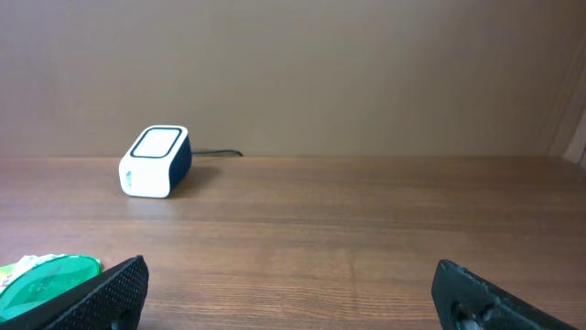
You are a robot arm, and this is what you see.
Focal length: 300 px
### How wide must the gripper open to fit around the small white barcode scanner? (in cm) Number only.
11.3

### From this vantage point, how far off is the small white barcode scanner? (in cm) Number only.
47.9

